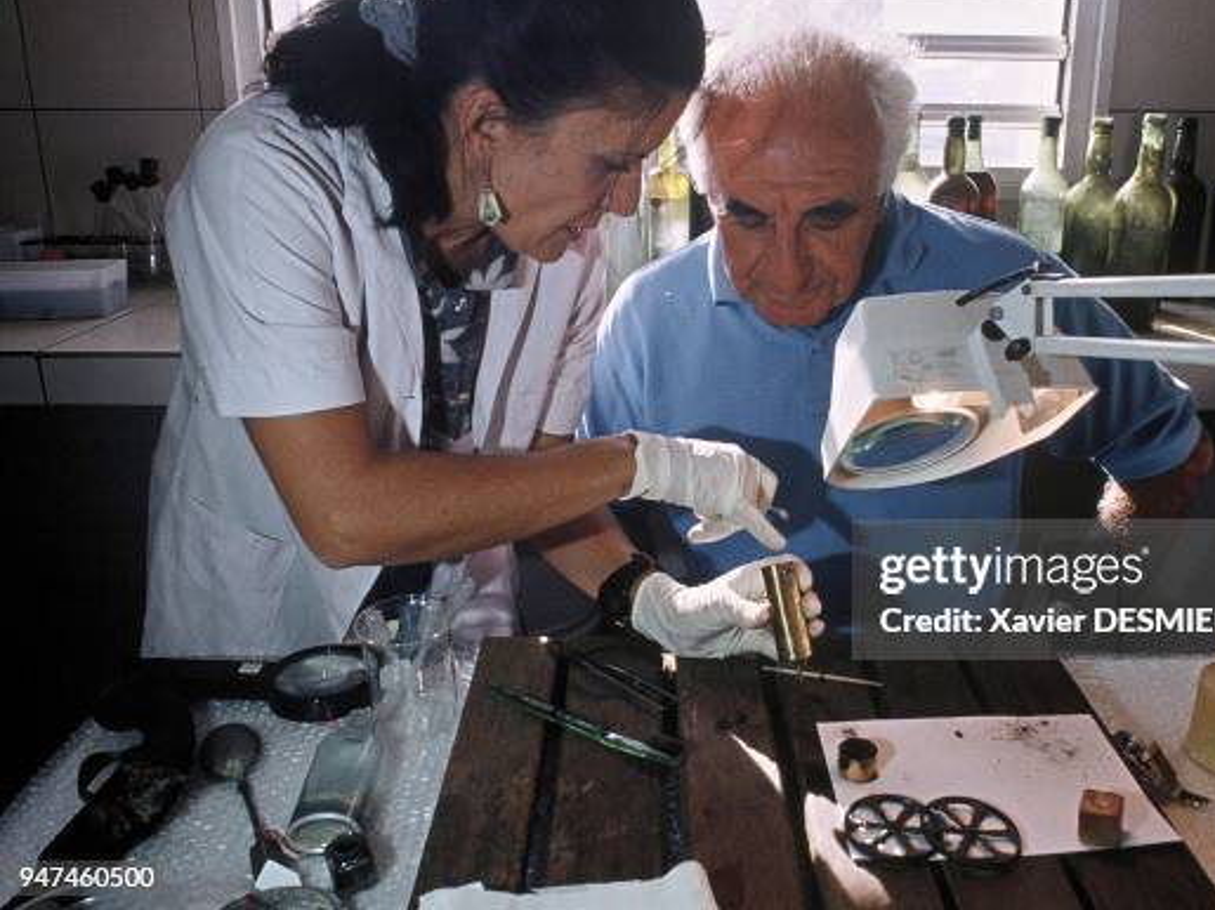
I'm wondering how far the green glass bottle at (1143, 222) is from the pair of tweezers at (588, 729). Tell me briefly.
Approximately 1.46 meters.

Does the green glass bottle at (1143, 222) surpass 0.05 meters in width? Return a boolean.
True

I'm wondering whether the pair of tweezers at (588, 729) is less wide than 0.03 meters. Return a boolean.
True

